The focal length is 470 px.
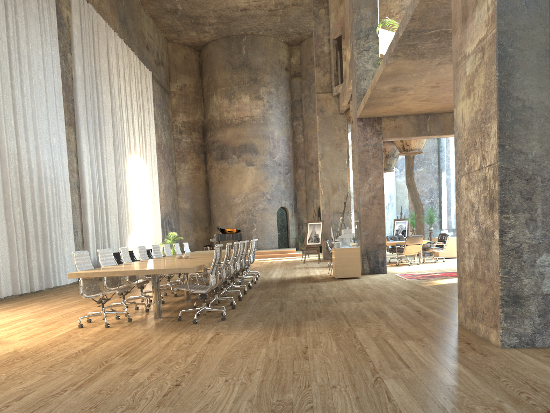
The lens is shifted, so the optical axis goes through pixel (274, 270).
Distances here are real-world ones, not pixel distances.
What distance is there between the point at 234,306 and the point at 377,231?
5.73m

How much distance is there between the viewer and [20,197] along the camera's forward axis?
34.9 feet

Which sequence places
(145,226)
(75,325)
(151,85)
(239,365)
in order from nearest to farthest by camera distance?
(239,365), (75,325), (145,226), (151,85)

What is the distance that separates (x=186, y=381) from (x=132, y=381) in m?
0.45

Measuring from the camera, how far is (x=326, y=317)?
244 inches

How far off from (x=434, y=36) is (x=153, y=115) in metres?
16.9

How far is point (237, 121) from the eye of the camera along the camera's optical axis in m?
25.0

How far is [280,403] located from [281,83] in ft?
82.0

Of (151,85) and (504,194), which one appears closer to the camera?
(504,194)

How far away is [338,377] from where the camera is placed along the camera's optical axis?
11.8 feet

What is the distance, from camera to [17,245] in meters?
10.5

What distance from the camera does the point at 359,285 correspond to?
9525mm

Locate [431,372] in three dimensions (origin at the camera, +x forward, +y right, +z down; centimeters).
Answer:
(360, 119, 78)

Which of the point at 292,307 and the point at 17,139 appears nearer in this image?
the point at 292,307

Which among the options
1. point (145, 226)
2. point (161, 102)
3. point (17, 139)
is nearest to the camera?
point (17, 139)

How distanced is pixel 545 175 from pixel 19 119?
11.0m

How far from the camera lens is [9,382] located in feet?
12.9

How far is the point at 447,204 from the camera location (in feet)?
95.3

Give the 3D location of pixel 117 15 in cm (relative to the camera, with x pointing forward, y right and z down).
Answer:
(1786, -595, -962)

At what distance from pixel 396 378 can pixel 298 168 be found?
24327mm

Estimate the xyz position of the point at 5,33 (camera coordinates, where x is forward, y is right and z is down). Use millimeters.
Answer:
(10378, -5922, -5200)

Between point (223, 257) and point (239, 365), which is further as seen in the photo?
point (223, 257)

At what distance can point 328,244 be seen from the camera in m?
14.7
